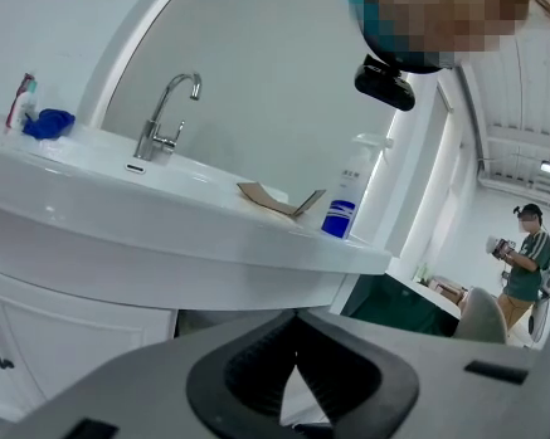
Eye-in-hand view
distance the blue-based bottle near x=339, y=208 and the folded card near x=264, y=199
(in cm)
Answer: Best guess: 29.8 centimetres.
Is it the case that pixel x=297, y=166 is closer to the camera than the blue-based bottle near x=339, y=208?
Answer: no
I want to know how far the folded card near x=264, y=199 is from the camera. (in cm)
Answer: That's 61.5 centimetres.
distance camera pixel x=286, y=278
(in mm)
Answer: It's 282 millimetres away.
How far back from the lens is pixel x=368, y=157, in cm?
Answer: About 35.5 centimetres from the camera.
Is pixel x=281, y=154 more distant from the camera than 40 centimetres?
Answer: yes
